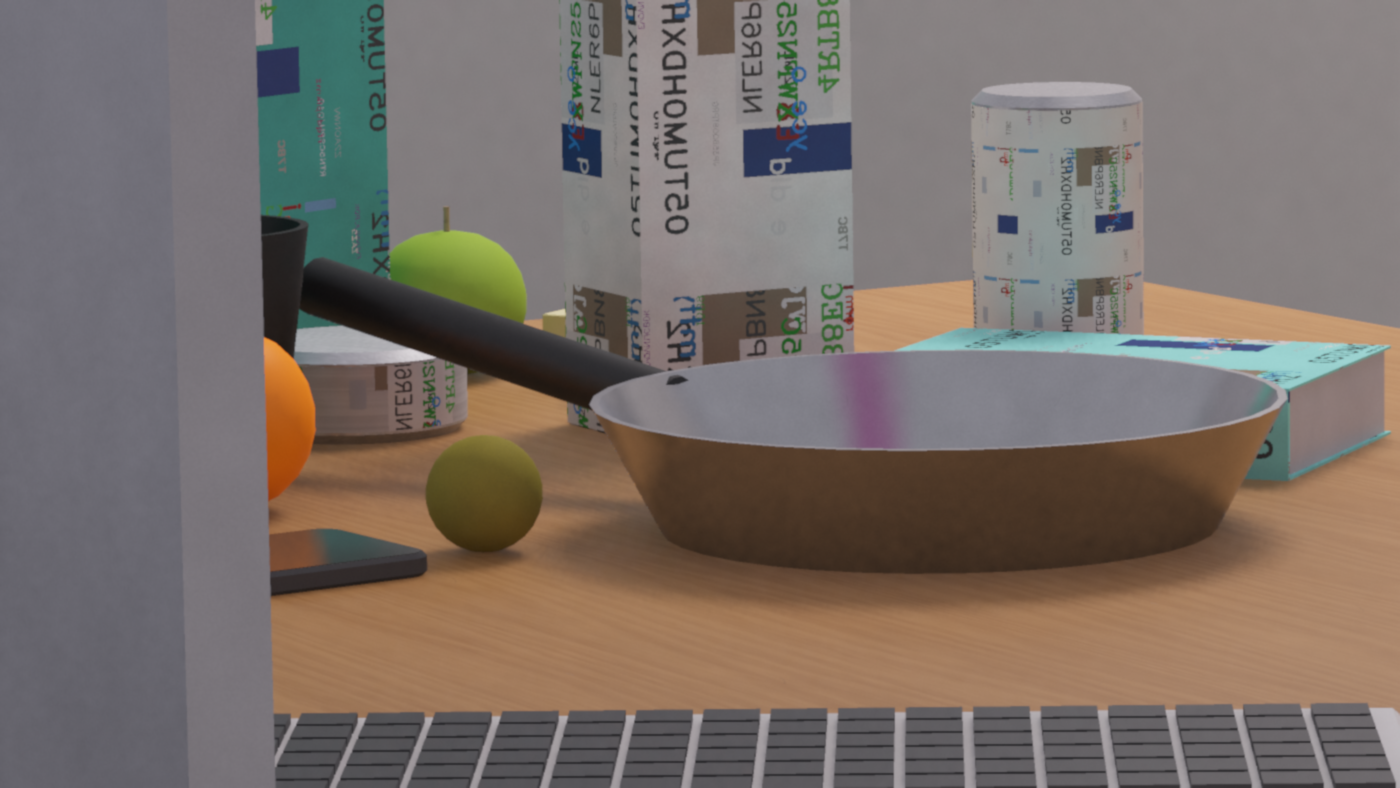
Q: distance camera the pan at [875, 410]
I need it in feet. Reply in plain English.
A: The pan at [875, 410] appears at a camera distance of 7.7 ft.
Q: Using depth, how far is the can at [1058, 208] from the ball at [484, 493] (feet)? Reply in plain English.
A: Measured point to point, the can at [1058, 208] and the ball at [484, 493] are 1.3 ft apart.
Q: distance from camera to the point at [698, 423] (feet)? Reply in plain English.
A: The point at [698, 423] has a depth from the camera of 7.6 ft.
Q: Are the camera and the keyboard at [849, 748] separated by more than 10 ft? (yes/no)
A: No.
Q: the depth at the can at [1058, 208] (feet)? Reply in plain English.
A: Looking through the camera, the can at [1058, 208] is about 8.2 ft away.
